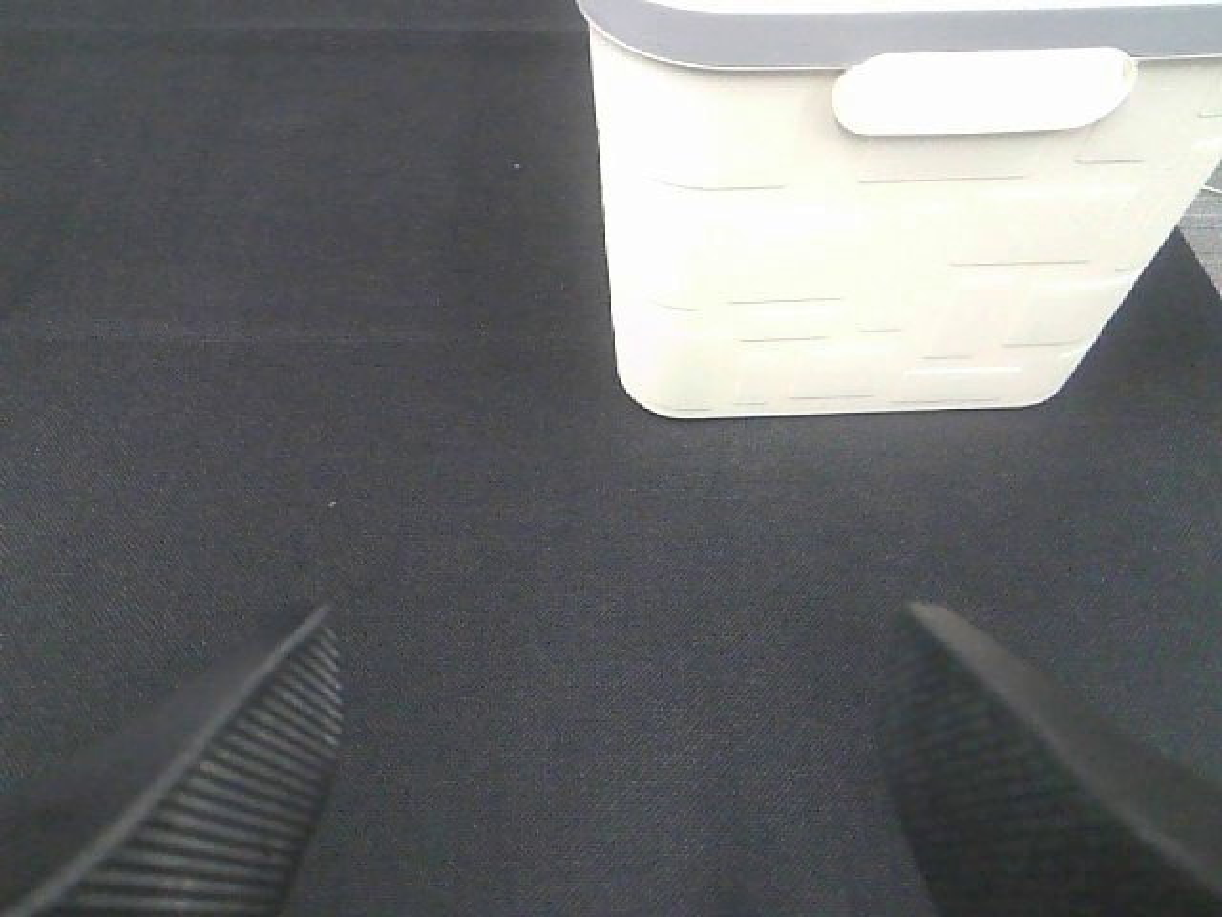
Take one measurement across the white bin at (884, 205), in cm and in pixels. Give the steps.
Physical span ~ 19.5 cm
Opposite edges: (606, 209), (1184, 209)
Apparent span = 1184 - 606 = 578 px
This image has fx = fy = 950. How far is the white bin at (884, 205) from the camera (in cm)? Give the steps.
Distance = focal length * physical span / apparent span = 950 * 19.5 / 578 = 32.1 cm
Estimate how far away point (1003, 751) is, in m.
0.089
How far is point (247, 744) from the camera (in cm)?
9.1
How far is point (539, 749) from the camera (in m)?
0.335
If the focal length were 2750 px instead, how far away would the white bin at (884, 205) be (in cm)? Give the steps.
Distance = focal length * physical span / apparent span = 2750 * 19.5 / 578 = 92.8 cm
